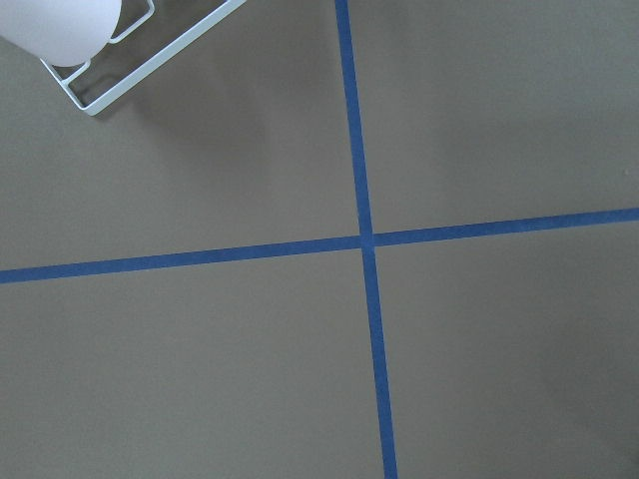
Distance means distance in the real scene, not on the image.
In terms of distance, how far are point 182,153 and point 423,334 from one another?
0.235m

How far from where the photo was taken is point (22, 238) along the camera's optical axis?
14.26 inches

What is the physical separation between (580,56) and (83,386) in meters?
0.466

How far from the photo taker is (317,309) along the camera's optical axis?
0.358 metres

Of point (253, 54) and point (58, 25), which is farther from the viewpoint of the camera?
point (253, 54)

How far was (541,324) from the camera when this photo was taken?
1.167 ft

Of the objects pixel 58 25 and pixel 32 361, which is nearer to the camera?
pixel 58 25

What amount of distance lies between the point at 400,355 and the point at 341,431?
0.239 ft

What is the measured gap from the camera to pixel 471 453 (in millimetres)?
351

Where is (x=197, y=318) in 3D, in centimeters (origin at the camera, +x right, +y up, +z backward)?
(-9.5, -5.9, -35.8)

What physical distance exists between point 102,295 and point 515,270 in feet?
1.050

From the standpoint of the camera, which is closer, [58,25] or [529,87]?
[58,25]

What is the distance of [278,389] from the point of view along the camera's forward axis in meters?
0.355

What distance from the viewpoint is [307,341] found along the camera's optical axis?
0.356 m

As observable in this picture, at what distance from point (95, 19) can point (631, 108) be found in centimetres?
38.9

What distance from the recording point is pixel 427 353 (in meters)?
0.355

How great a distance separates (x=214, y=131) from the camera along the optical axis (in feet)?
1.196

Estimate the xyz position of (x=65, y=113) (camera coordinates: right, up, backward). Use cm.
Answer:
(-20.1, 10.2, -36.6)

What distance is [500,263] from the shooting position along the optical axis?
0.358 m

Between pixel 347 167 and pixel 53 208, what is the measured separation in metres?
0.233

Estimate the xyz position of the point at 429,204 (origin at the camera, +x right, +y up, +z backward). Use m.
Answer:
(0.085, 0.030, -0.361)
